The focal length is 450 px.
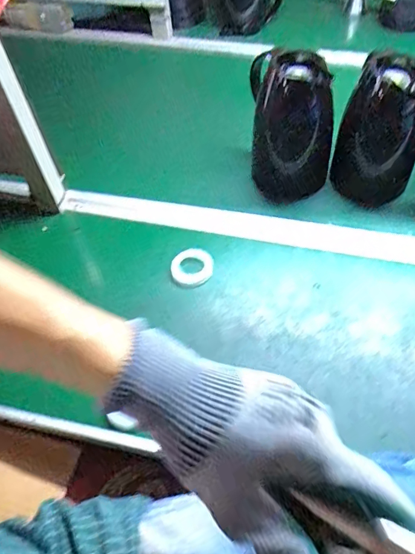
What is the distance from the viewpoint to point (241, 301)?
62.2 cm

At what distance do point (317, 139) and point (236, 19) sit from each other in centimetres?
54.6

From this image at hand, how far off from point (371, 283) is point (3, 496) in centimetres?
54.4

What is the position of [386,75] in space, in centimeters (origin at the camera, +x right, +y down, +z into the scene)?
(25.1, -28.3, 61.8)

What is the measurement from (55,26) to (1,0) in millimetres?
733

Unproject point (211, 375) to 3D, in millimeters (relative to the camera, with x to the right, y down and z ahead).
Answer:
(3, 56, 256)

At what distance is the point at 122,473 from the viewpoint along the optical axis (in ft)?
1.90

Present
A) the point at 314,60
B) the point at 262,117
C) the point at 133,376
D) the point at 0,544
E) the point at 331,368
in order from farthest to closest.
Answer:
the point at 262,117 > the point at 314,60 > the point at 331,368 > the point at 0,544 > the point at 133,376

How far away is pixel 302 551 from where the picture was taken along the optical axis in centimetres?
21.7

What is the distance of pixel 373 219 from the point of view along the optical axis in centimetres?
77.4

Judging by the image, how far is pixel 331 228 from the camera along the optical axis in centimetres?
70.0

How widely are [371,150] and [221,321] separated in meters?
0.37

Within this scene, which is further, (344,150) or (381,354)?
(344,150)

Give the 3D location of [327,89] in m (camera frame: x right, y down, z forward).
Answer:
(0.174, -0.272, 0.643)

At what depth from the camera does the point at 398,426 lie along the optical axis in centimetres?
51.3

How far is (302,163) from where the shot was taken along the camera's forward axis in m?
0.75

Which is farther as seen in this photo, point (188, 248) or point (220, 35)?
point (220, 35)

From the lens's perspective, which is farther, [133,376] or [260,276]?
[260,276]

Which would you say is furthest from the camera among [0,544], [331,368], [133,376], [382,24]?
[382,24]

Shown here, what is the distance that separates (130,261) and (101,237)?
67mm

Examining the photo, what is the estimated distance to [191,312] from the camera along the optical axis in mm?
632

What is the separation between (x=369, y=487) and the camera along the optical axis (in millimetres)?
225

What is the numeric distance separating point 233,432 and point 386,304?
1.452 feet
